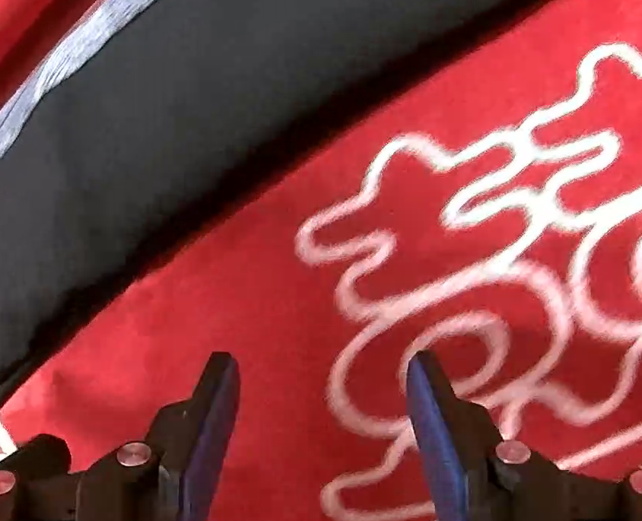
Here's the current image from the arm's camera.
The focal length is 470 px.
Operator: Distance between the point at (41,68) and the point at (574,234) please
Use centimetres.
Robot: About 29.0 cm.
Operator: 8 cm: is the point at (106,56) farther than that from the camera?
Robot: Yes
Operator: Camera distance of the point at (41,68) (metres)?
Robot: It's roughly 0.231 m from the lens.
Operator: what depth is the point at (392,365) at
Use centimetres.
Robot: Around 15.7 cm.
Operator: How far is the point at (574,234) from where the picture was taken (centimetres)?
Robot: Estimated at 13.8 cm.
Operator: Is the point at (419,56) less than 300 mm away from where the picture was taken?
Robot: Yes
